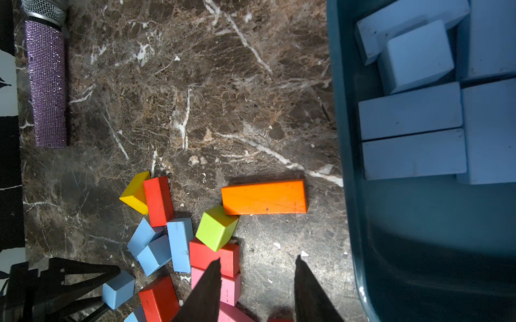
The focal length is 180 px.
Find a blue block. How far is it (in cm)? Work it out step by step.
Location: (410, 120)
Opposite edges: (407, 92), (413, 133)
Size in the image = √((413 - 407)² + (133 - 92)²) = 41 px
Actual size ≈ 2.8 cm
Distance from the camera = focal length × actual size / size in the image = 180 × 2.8 / 41 = 12.3 cm
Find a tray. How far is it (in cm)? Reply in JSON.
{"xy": [390, 251], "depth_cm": 15.3}
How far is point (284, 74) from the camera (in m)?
0.180
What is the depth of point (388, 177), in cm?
13.8
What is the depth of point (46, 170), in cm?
36.9
